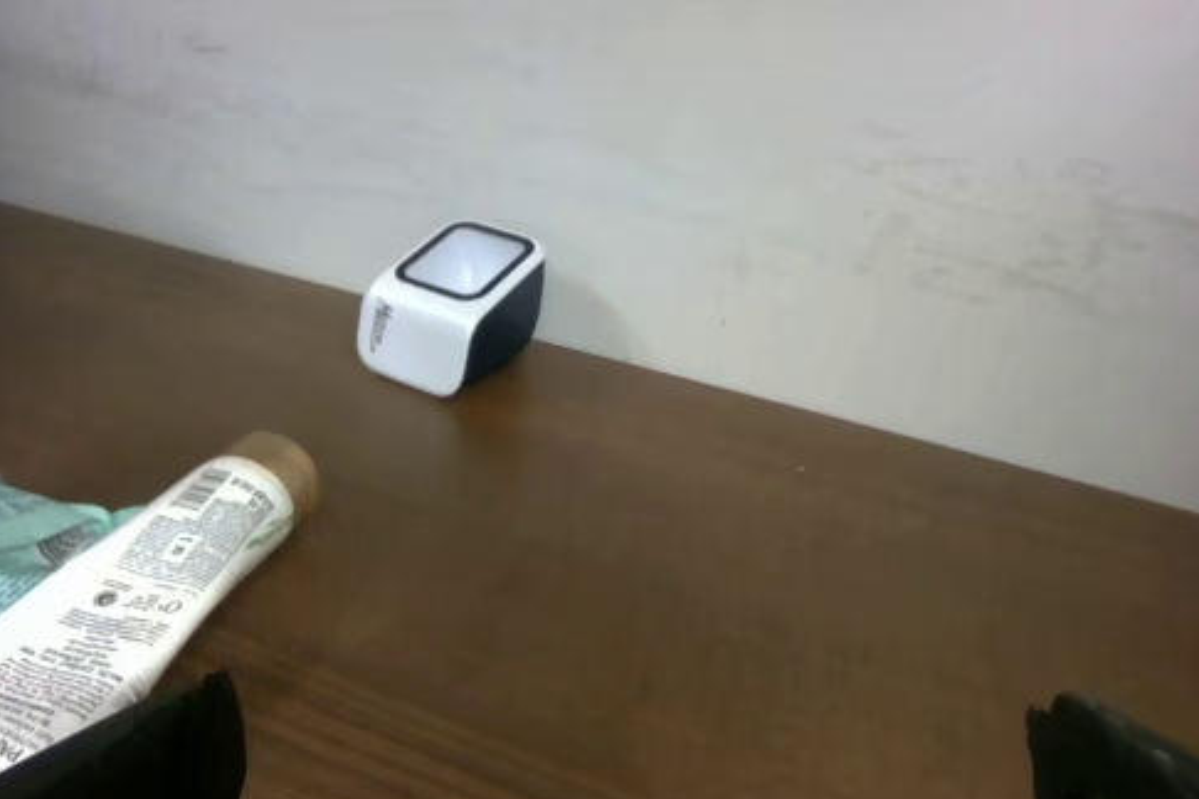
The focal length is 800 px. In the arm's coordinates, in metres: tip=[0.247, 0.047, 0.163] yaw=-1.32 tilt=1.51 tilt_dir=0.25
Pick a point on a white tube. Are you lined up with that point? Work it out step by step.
White tube: at (70, 657)
Going straight down, the gripper lands: below the image
Offset right in the image ≈ -0.167 m
Offset up in the image ≈ 0.133 m
Image right, in the arm's axes = (cos(yaw), sin(yaw)) = (cos(-1.32), sin(-1.32)) = (0.248, -0.969)
Image up, in the arm's axes = (-sin(yaw), cos(yaw)) = (0.969, 0.248)
Move = offset right × image right + offset up × image up = -0.167 × (0.248, -0.969) + 0.133 × (0.969, 0.248) = (0.087, 0.195) m
New position = tip + move = (0.247, 0.047) + (0.087, 0.195) = (0.334, 0.242) m
Length of the move = √(0.087² + 0.195²) = 0.214 m
Lined up (within 0.02 m)? 0.214 ≥ 0.02, so no
